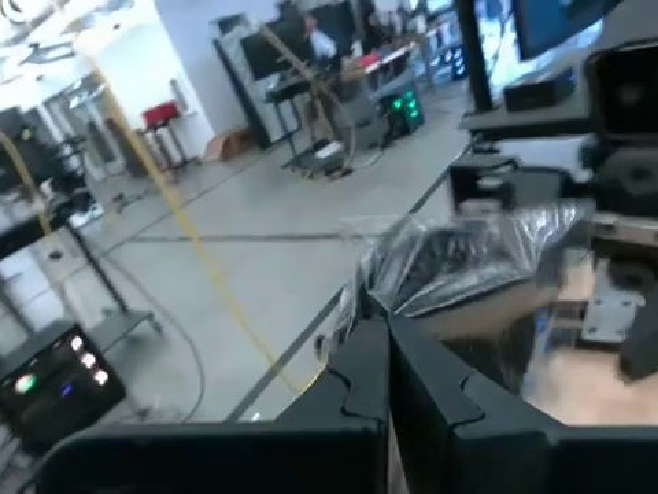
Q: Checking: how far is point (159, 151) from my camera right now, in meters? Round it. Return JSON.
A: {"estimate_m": 6.41}
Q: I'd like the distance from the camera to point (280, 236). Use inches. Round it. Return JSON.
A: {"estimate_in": 137}
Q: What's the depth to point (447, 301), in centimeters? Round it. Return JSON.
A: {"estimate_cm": 11}
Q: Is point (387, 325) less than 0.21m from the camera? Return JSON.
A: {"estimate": true}
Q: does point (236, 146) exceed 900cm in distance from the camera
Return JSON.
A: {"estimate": false}
